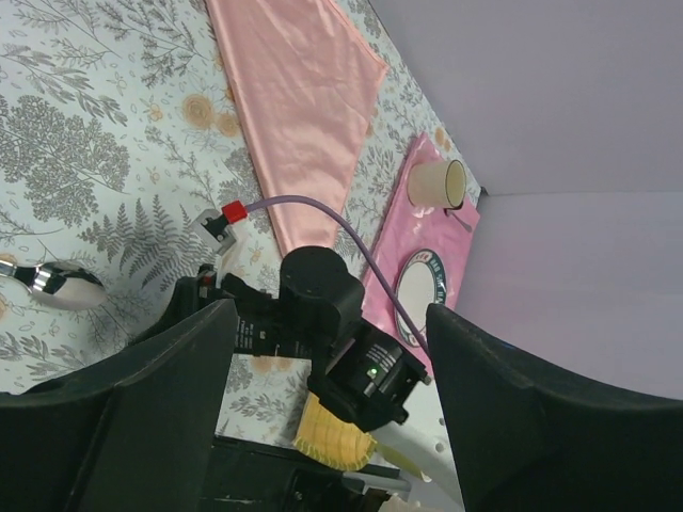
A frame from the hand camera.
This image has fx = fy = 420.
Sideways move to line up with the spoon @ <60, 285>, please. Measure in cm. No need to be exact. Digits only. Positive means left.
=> 24
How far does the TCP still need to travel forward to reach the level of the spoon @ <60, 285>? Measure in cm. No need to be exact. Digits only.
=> 13
